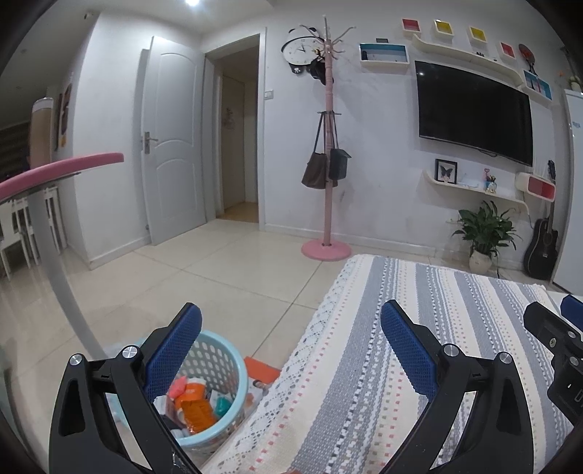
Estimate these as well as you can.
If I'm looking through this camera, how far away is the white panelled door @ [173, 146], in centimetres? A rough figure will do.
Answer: approx. 175 centimeters
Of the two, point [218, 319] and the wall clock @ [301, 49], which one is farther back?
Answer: the wall clock @ [301, 49]
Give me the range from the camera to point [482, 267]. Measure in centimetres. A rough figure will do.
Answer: approx. 114 centimeters
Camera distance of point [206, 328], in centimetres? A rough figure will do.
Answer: approx. 86 centimeters
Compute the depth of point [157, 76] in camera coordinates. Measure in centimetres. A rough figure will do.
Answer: approx. 131 centimeters
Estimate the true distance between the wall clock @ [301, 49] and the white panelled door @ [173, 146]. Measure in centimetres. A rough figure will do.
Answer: approx. 143 centimeters
